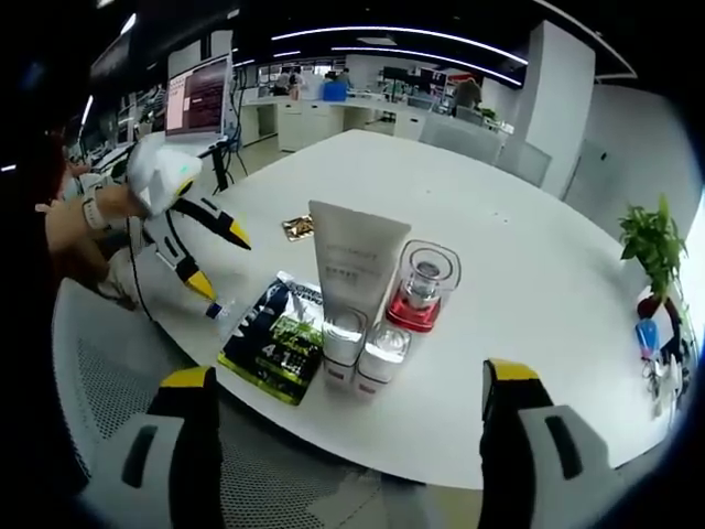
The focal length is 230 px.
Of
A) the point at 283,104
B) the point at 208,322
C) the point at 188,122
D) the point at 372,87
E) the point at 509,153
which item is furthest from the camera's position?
the point at 372,87

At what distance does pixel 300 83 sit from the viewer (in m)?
2.188

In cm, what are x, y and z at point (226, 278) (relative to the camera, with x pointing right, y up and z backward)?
(-19.1, -2.2, -32.0)

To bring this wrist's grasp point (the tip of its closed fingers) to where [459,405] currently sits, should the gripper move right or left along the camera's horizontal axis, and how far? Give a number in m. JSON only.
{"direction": "right", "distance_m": 0.112}

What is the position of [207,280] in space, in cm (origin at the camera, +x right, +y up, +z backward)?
(-16.8, -1.9, -23.5)

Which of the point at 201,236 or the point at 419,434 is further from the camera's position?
the point at 201,236

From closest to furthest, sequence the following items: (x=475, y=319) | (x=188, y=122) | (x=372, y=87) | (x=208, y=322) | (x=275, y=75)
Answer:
(x=208, y=322)
(x=475, y=319)
(x=188, y=122)
(x=275, y=75)
(x=372, y=87)

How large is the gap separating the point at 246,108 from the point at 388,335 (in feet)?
12.303

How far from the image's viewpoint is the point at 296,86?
223.4 centimetres

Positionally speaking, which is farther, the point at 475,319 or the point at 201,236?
the point at 201,236

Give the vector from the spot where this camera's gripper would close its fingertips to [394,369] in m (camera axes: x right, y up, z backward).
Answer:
(0.019, -0.017, -0.018)

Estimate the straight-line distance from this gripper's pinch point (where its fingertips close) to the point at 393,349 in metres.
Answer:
0.020

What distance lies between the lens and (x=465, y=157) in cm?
89.7

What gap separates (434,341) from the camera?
26.7 centimetres

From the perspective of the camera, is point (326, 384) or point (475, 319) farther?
point (475, 319)

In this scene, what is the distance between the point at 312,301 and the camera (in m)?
0.299

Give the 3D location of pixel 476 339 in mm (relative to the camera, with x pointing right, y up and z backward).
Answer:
(169, -102, -267)

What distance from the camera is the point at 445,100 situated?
3.160 meters

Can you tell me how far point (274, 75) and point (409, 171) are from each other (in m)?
4.942

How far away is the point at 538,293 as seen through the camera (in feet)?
1.079

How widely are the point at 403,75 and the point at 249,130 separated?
10.766 feet

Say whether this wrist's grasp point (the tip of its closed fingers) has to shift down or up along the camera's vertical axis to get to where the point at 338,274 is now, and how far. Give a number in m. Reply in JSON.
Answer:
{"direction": "up", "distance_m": 0.048}

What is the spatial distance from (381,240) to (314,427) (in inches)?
7.63

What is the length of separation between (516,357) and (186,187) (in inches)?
17.94

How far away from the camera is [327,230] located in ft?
0.447

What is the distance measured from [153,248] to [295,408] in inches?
16.93

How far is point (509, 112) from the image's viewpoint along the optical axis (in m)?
3.094
